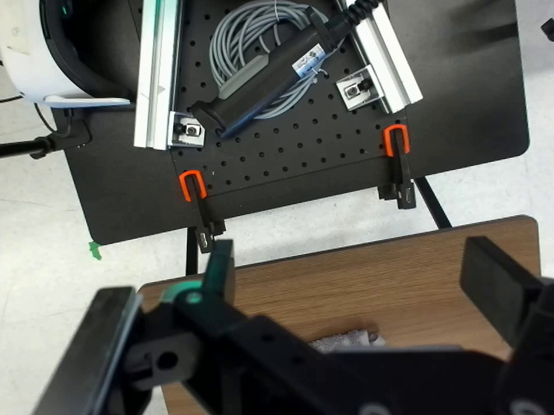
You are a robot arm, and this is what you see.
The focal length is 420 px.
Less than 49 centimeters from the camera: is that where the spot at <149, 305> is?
nope
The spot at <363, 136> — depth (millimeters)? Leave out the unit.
616
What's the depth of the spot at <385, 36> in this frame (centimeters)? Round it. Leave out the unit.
56
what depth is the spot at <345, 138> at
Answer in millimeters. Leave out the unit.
617
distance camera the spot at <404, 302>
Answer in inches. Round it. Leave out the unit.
26
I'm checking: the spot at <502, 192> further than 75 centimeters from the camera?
yep
